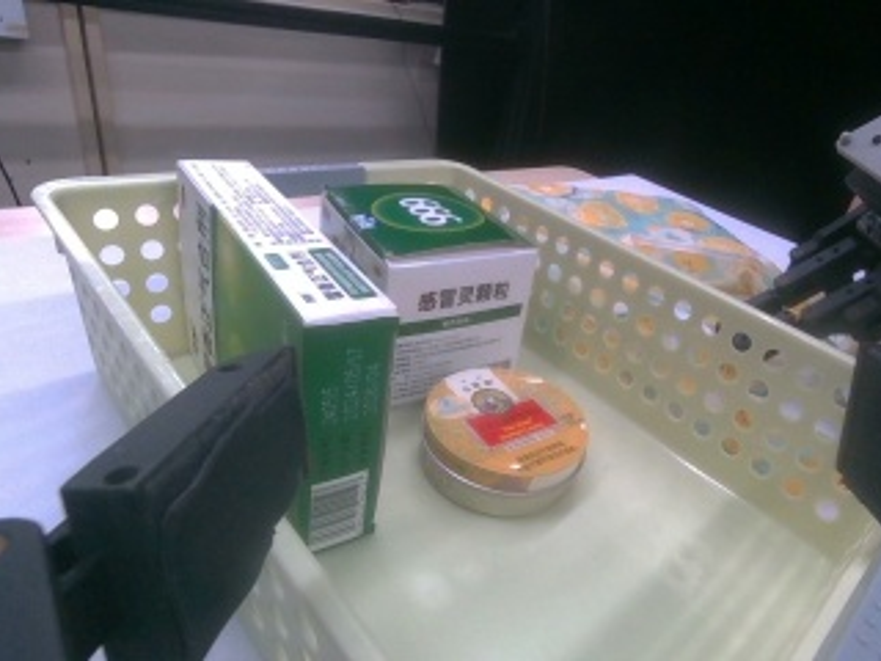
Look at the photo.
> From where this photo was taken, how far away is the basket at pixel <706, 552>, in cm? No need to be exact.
24 centimeters
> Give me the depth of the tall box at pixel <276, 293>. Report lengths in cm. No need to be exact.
17 centimeters
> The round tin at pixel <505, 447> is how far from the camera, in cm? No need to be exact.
24 centimeters
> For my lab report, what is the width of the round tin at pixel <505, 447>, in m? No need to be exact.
0.07 meters
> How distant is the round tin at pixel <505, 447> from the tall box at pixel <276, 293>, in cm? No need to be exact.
11 centimeters
